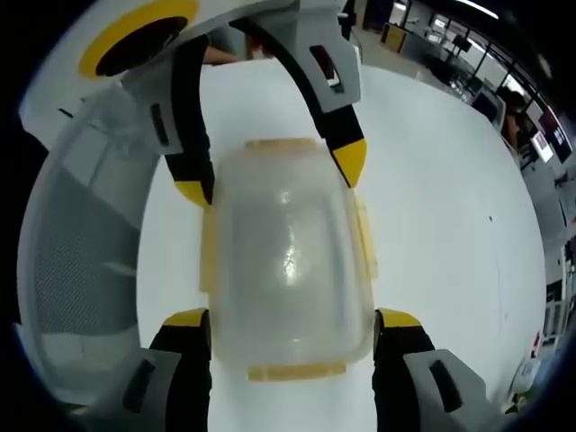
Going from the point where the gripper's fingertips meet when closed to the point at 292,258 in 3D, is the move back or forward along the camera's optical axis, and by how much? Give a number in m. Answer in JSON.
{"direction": "forward", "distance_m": 0.050}

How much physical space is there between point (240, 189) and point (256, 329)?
0.470 feet

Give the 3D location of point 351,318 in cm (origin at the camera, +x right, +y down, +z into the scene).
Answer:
(5.7, 9.1, 15.6)

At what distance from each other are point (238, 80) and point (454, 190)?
47.1 centimetres

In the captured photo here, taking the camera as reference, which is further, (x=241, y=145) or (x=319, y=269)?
(x=241, y=145)

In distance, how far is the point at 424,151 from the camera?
25.8 cm

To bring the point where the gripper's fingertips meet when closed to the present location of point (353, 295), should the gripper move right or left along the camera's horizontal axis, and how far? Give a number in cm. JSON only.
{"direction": "right", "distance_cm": 4.8}

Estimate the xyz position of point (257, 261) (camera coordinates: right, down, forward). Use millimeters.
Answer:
(-31, 38, 175)

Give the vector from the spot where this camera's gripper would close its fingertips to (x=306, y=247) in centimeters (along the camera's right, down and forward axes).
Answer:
(0.4, -3.0, 5.4)

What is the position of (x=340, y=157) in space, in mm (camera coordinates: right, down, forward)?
(30, -39, 107)

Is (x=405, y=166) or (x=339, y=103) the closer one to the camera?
(x=339, y=103)

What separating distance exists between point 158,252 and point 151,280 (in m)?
0.035

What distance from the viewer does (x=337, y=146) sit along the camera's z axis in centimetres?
10.1

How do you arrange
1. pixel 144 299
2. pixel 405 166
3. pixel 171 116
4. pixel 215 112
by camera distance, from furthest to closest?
pixel 215 112 → pixel 405 166 → pixel 144 299 → pixel 171 116

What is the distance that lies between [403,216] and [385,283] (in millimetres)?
89

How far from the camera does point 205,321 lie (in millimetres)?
84

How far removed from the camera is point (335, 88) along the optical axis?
2.84 inches

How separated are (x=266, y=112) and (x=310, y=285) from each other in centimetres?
26.0

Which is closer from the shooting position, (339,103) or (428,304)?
(339,103)

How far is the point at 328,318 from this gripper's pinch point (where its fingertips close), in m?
0.049

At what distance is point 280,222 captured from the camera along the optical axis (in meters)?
0.190

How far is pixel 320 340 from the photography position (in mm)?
147

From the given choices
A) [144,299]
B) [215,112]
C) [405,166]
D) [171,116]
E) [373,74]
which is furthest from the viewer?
[373,74]

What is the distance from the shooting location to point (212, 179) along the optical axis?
0.429 ft

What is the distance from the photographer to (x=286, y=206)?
0.196 m

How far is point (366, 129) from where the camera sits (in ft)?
0.868

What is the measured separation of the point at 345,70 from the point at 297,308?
0.573 ft
